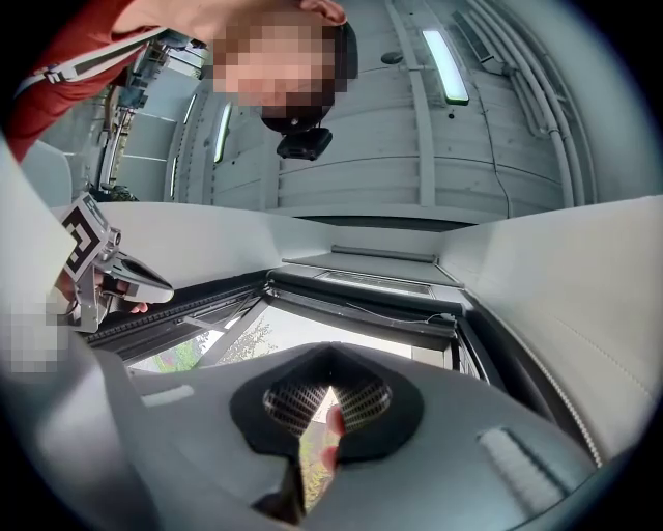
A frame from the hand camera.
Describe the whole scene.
A fisheye view shows a person in red leaning in beneath an indoor ceiling with bright lights and pipes. Pale panels surround a dark-framed area with a bright view of greenery, and grey gripper parts fill the foreground. At the left is a metallic device with a black-and-white square marker.
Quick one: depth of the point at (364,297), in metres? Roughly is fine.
Maybe 0.47 m.
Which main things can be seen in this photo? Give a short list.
Person, gripper parts, ceiling lights, pipes, pale panels, dark frame
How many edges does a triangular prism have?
Nine edges
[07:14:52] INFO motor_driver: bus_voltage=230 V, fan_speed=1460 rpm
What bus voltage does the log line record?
The log line records a bus voltage of 230 V.
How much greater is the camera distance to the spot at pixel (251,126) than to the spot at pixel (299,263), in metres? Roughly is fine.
The spot at pixel (251,126) sits 1.27 m further back.
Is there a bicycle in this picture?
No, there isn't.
